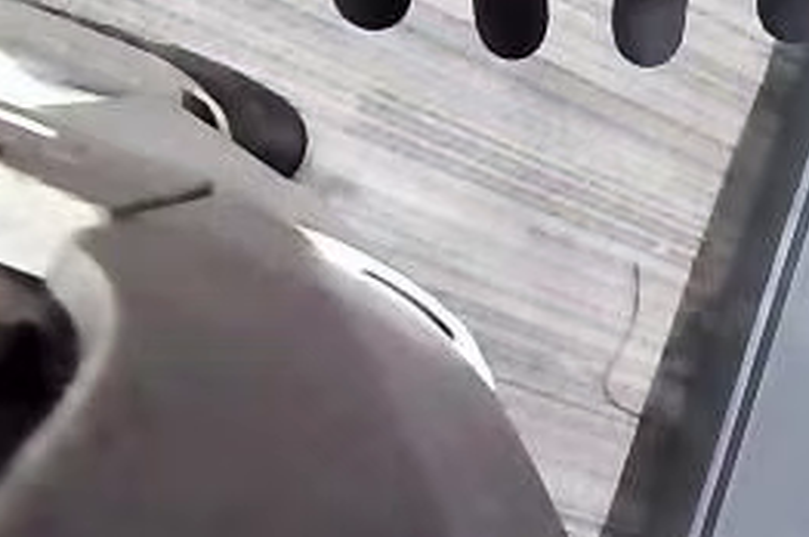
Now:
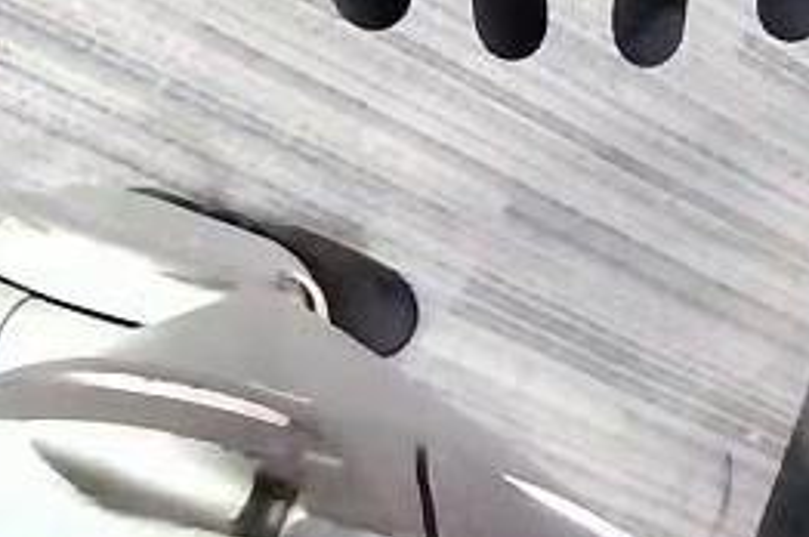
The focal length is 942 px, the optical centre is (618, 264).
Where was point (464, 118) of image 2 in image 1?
out of view
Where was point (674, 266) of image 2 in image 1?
[575, 81]
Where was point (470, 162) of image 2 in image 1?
out of view
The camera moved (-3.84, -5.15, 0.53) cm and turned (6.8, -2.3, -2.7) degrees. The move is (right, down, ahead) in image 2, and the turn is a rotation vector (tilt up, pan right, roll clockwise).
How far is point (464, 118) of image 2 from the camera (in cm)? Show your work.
In image 1: out of view, so can't triangulate
Depth: about 61.7 cm
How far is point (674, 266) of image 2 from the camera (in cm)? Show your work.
In image 1: (575, 81)
Lens distortion: small
Corrected for the turn = (575, 81) rotated by (-6.8, 2.3, 2.7) degrees = (619, 194)
Disparity in y = 194 - 266 = -72 px
Pixels from centre = 194 - 264 = -70 px
Depth = (focal length * move down - pixels from centre * move ahead) / disparity = (942 * (-5.15) - (-70) * 0.53) / (-72) = (-4851.3 - (-37.1)) / (-72) = -4814.2 / (-72) = 66.9 cm
